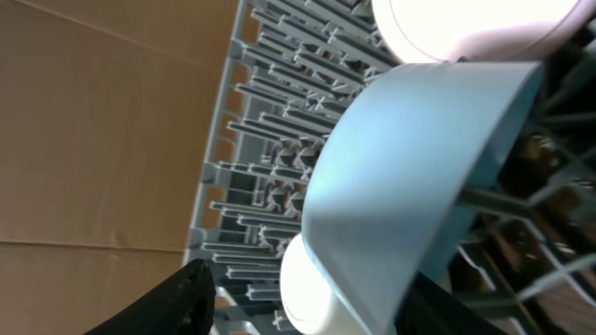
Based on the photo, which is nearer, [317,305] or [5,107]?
[317,305]

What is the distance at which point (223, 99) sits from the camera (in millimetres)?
457

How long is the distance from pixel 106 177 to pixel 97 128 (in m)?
0.090

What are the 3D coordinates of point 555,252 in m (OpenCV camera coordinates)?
(0.125, 0.041, 0.148)

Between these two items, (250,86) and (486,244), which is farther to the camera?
(250,86)

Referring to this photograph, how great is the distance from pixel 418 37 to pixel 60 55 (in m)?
0.594

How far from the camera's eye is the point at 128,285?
586 millimetres

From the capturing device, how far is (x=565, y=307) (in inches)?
6.03

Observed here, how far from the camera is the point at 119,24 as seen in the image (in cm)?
55.5

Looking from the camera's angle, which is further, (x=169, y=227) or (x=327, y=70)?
(x=169, y=227)

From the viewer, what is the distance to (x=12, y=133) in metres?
0.490

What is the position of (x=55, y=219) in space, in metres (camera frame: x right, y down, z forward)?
(-0.410, 0.087, 0.524)

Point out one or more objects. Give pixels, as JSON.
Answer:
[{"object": "blue bowl", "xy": [422, 166]}]

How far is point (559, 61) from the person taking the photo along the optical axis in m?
0.166

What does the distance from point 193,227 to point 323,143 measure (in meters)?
0.227

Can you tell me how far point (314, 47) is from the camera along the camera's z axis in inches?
15.56

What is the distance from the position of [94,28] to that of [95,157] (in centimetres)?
22.6

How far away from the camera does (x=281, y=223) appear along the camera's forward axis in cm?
36.4
